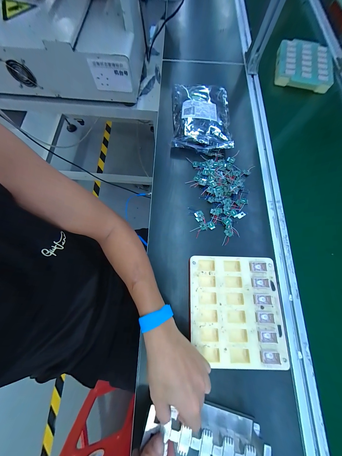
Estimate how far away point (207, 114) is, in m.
0.423
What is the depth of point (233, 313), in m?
0.297
